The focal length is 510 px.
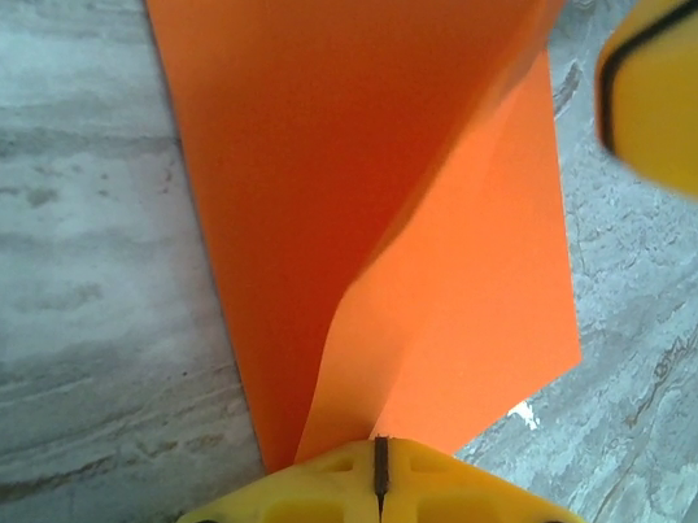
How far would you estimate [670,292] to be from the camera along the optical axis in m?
0.18

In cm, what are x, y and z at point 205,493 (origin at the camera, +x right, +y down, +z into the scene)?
(-2.1, 3.4, 7.5)

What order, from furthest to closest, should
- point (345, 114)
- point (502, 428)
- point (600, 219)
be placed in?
point (600, 219)
point (502, 428)
point (345, 114)

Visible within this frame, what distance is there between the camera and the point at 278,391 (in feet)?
0.26

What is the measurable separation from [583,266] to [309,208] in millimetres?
96

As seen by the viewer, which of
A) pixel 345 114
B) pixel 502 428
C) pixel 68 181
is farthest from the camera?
pixel 502 428

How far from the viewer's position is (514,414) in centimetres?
12.4

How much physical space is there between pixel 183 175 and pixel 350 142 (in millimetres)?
29

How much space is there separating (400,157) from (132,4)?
1.82 inches

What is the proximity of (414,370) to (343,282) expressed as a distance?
0.088ft

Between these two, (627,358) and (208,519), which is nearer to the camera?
(208,519)

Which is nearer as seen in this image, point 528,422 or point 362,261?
point 362,261

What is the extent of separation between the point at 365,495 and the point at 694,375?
8.13 inches

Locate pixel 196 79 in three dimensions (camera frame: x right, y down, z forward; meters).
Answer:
(-0.020, -0.024, 0.069)

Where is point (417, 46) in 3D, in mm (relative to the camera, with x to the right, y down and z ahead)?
(12, -39, 93)

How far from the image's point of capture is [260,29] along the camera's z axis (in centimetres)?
7.5

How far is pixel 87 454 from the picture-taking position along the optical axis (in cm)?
6.5

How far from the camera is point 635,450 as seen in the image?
175 mm

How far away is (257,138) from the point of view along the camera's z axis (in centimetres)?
7.5

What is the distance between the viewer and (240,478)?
0.08 metres

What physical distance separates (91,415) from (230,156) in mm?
39

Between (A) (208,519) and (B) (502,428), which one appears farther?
(B) (502,428)

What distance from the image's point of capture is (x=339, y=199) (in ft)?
0.27
